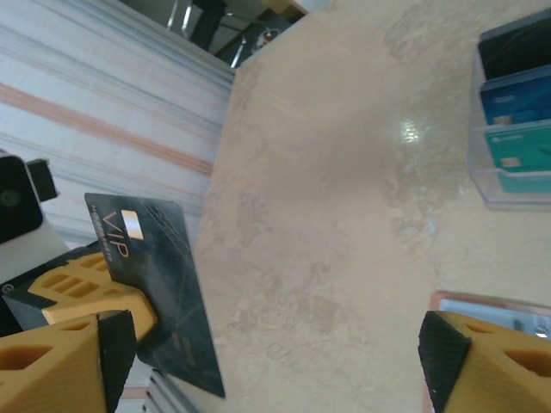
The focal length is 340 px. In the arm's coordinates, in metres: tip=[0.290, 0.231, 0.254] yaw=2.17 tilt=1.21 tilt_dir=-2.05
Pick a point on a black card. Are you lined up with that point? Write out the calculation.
Black card: at (159, 284)
Spot straight below the gripper: right of the picture
Error right in the picture ≈ -0.051 m
Error up in the picture ≈ 0.019 m
Picture right, in the arm's axes = (cos(yaw), sin(yaw)) = (cos(2.17), sin(2.17)) = (-0.564, 0.826)
Picture up, in the arm's axes = (-sin(yaw), cos(yaw)) = (-0.826, -0.564)
Move = error right · picture right + error up · picture up = -0.051 · (-0.564, 0.826) + 0.019 · (-0.826, -0.564) = (0.013, -0.053) m
Goal = tip + move = (0.290, 0.231) + (0.013, -0.053) = (0.303, 0.178) m
Length of the move = √(0.013² + (-0.053)²) = 0.055 m
Lined up (within 0.02 m)? 0.055 ≥ 0.02, so no
